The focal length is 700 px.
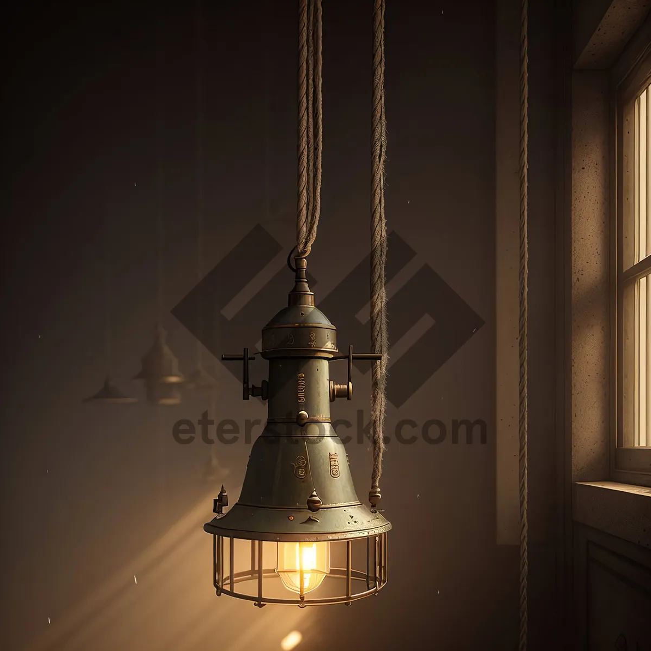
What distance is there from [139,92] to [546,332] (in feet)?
4.00

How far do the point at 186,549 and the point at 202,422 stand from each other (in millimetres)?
314

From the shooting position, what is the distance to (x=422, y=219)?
5.95ft

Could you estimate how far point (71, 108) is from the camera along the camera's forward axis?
1.83 meters

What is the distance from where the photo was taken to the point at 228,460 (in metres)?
1.75

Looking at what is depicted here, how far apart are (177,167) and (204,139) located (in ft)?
0.33

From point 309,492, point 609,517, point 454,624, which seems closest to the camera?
point 309,492

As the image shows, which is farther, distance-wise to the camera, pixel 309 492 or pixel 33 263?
pixel 33 263

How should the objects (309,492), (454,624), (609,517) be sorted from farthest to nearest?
(454,624), (609,517), (309,492)

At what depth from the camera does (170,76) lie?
1.83m

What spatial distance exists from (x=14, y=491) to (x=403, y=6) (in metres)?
1.60

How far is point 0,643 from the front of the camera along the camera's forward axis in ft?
5.71

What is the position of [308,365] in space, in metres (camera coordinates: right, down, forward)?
(-0.03, 0.06, 1.09)

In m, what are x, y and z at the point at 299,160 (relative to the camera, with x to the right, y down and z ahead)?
(-0.04, -0.27, 1.13)

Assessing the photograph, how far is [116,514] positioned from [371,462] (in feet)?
2.13

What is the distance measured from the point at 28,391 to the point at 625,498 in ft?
4.65

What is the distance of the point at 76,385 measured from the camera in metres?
1.79

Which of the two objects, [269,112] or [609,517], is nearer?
[609,517]

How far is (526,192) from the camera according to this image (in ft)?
5.72

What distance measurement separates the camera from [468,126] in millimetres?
1821

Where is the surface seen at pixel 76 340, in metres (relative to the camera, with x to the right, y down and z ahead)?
(-0.64, 0.04, 1.79)

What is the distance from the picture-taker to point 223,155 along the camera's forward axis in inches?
71.8

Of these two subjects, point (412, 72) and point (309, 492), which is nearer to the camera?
point (309, 492)
